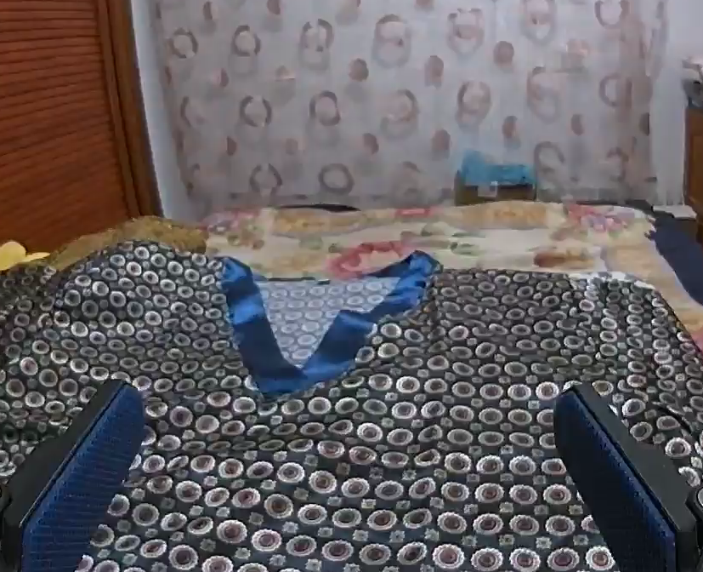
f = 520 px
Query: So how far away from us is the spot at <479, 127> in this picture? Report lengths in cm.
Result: 204.6
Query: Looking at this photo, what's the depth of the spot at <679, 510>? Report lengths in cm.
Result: 6.6
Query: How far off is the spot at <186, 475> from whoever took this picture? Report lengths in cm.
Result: 29.6
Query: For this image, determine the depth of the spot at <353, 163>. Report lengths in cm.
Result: 220.2
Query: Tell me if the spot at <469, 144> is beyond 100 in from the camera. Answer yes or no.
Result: No
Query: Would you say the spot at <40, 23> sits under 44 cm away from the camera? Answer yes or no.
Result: No
